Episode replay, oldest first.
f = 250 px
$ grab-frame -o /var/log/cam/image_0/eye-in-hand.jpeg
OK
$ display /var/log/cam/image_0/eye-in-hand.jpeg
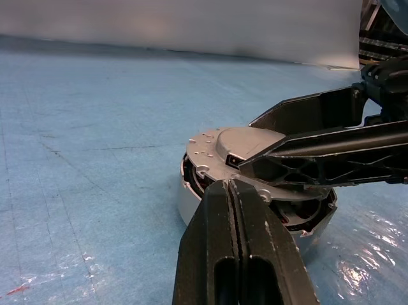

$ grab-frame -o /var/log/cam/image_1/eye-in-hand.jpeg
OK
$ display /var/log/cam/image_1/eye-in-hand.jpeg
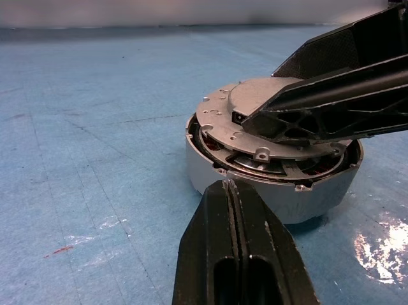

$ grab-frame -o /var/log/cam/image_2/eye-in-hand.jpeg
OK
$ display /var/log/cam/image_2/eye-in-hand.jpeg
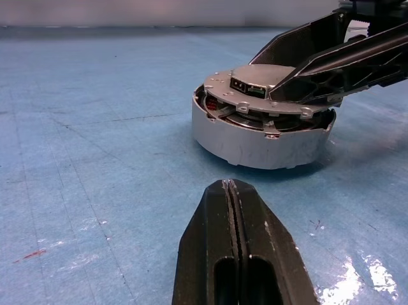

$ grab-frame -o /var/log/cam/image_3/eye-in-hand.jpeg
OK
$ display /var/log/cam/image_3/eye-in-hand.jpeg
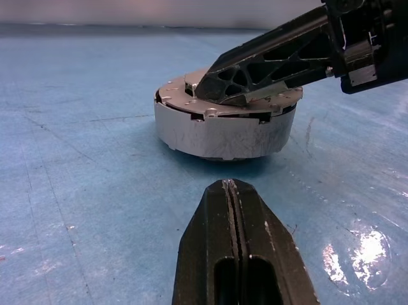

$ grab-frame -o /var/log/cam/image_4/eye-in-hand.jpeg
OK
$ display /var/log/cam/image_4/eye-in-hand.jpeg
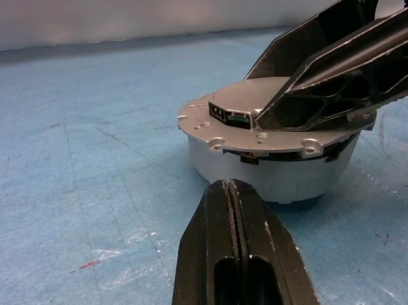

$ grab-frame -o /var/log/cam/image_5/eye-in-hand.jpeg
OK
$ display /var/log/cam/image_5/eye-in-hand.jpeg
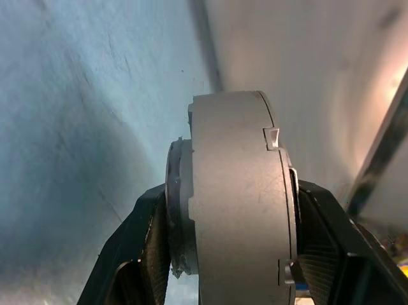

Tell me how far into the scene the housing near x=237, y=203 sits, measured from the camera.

7.1 cm.

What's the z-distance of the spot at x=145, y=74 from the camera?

22.8 cm.

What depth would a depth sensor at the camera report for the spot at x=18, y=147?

9.7 cm.

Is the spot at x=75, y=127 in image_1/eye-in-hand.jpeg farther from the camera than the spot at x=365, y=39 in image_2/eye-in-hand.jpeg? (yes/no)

Yes.

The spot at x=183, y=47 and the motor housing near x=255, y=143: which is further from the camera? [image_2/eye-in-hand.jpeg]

The spot at x=183, y=47.

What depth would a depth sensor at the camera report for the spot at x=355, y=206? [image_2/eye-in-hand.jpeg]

13.9 cm.

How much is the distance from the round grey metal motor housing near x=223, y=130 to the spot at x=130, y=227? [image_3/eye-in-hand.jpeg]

6.6 cm.

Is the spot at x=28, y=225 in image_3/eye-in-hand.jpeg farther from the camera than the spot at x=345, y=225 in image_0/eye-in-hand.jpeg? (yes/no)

No.

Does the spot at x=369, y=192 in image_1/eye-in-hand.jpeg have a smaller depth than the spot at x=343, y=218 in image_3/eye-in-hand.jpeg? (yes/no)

No.

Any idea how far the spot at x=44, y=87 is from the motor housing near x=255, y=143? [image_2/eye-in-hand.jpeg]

20.9 cm.

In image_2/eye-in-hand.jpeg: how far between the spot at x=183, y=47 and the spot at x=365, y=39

32.9 cm.

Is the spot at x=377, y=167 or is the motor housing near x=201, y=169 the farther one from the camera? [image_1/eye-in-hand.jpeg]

The spot at x=377, y=167.

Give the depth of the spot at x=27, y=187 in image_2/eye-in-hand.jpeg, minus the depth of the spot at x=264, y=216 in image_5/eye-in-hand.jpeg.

5.9 cm.

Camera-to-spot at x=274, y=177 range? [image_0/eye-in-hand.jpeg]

11.6 cm.

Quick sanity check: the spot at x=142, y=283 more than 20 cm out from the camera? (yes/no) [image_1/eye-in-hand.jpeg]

No.

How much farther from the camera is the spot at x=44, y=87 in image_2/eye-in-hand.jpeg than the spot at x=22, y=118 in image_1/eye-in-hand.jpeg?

4.0 cm.

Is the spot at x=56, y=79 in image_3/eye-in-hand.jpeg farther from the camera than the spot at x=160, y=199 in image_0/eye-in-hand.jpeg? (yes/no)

Yes.

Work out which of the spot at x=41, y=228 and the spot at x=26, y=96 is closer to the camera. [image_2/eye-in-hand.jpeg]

The spot at x=41, y=228.

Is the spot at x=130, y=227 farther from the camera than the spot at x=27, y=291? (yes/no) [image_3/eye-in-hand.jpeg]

Yes.

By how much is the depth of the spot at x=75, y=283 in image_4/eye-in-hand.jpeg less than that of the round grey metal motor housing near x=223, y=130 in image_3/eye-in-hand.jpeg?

3.7 cm.

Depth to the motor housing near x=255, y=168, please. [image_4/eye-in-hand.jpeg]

10.3 cm.

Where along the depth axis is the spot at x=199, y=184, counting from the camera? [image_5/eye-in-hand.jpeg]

7.2 cm.

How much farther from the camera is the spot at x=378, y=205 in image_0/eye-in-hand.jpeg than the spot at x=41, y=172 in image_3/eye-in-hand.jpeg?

7.5 cm.

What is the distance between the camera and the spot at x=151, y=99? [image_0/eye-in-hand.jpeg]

30.7 cm.

